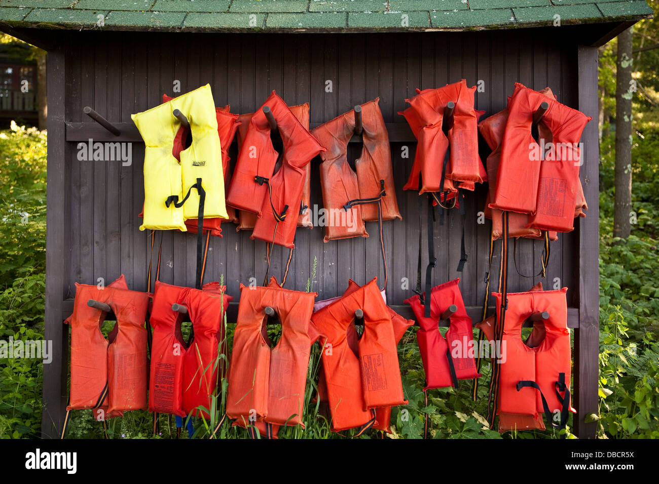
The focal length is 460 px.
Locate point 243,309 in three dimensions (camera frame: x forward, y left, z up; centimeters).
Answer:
(315, 59, -46)

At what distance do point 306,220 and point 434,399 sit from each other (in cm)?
188

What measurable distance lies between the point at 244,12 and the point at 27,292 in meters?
4.06

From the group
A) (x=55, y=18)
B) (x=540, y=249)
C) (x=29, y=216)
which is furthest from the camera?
(x=29, y=216)

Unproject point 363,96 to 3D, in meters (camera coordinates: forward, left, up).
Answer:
(3.65, -0.27, 1.16)

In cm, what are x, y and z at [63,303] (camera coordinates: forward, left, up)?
(355, 207, -47)

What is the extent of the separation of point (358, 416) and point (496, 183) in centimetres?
189

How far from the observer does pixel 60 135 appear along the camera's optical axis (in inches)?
139

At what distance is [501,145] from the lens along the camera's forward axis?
3293 mm

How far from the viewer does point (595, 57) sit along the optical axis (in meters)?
3.42

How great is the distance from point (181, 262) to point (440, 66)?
2.59 m

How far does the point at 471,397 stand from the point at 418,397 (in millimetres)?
468

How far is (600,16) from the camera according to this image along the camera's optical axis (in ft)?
9.65

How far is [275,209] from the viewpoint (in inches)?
130

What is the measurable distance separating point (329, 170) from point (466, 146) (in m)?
0.99

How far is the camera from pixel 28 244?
5910 mm

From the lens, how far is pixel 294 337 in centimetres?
304

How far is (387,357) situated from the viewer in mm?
3105

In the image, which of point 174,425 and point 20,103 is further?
point 20,103

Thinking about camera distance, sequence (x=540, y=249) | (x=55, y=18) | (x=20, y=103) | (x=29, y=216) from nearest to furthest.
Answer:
(x=55, y=18), (x=540, y=249), (x=29, y=216), (x=20, y=103)

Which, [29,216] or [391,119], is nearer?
[391,119]

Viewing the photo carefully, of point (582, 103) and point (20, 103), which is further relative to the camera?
point (20, 103)

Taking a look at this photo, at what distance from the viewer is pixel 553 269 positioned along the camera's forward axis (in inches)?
142
